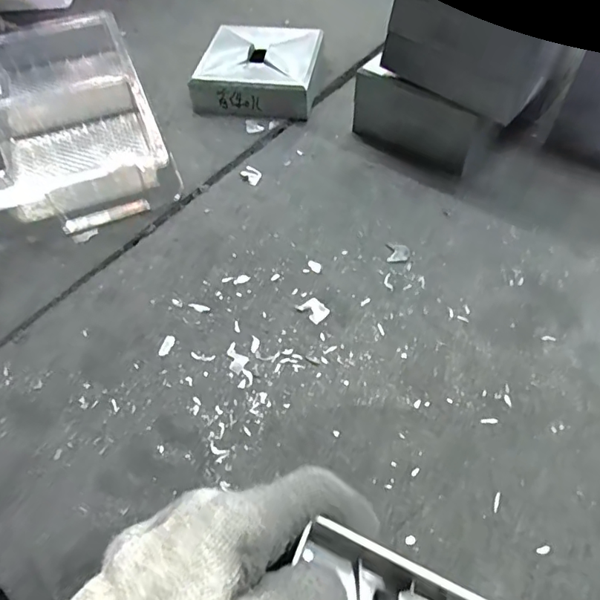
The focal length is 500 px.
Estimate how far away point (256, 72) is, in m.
0.55
